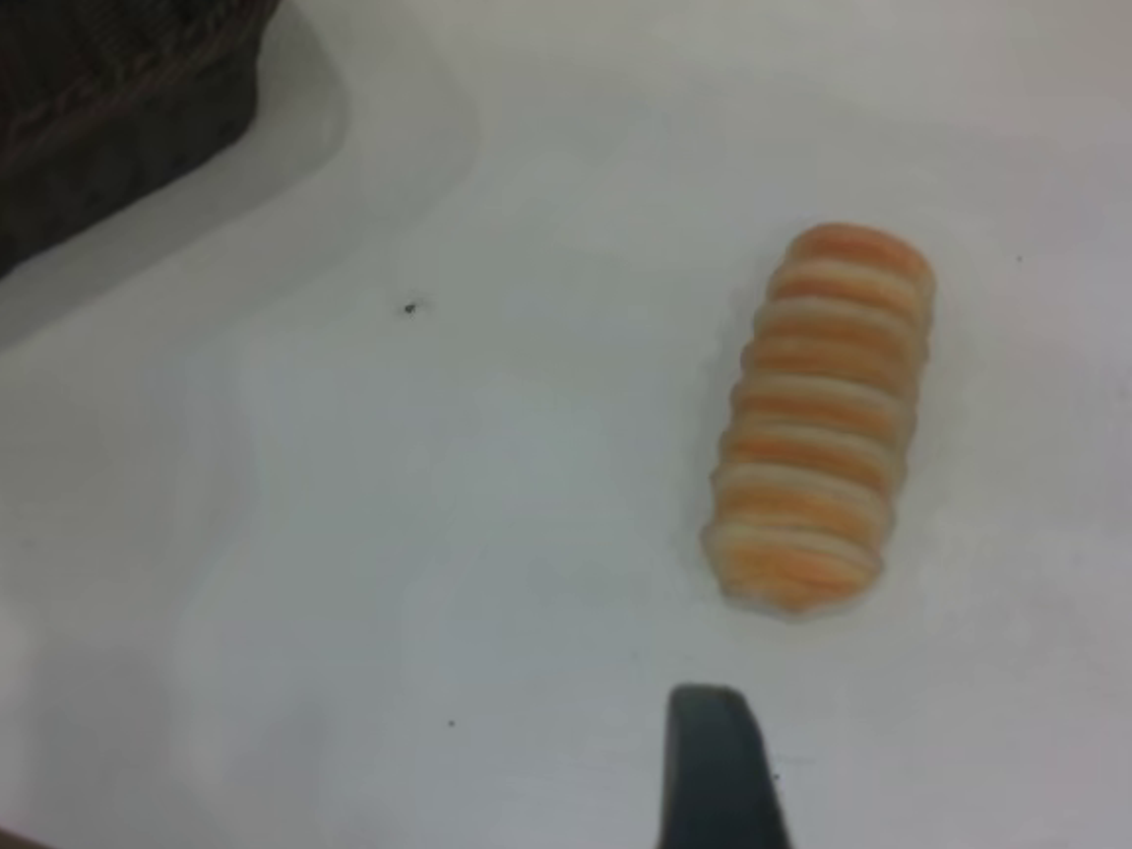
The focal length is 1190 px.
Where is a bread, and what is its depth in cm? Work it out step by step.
Location: (814, 444)
Endpoints: (778, 607), (865, 227)
Apparent size = √((865 - 778)² + (607 - 227)²) = 390 px
Real size ≈ 14.7 cm
Depth = focal length · real size / apparent size = 1190 · 14.7 / 390 = 44.9 cm
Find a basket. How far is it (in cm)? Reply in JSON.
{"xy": [32, 109], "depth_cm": 47.8}
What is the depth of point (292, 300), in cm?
52.2
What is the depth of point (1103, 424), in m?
0.446
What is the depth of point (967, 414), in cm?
45.5
